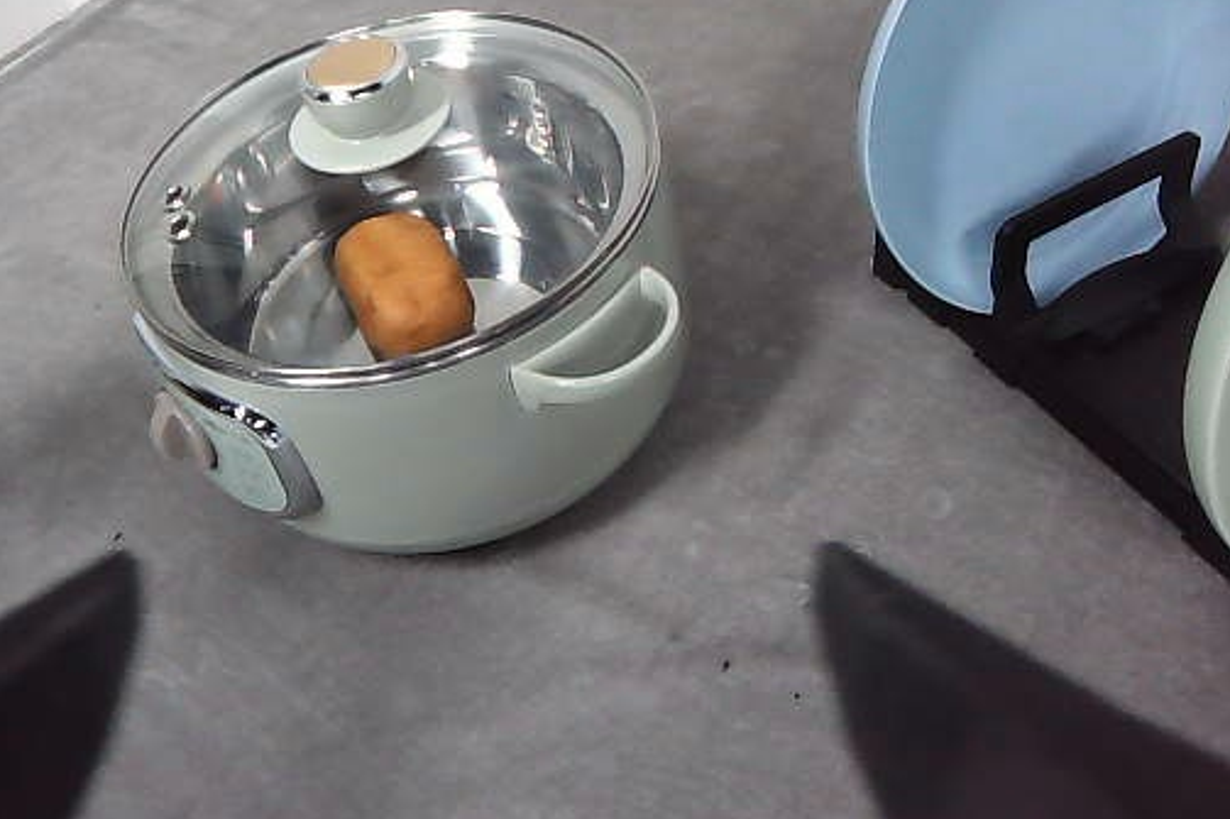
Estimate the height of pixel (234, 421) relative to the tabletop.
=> It's 0.108m up.
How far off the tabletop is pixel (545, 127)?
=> Its height is 0.101m.
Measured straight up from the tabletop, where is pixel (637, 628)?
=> Its height is 0.000m.
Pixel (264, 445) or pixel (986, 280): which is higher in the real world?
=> It's pixel (264, 445).
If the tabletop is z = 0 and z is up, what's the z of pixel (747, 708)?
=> It's 0.000m up.
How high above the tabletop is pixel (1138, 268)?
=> Its height is 0.021m.
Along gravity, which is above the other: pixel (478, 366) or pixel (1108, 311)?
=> It's pixel (478, 366).
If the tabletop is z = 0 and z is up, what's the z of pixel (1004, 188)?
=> It's 0.058m up.
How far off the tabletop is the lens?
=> It's 0.423m up.
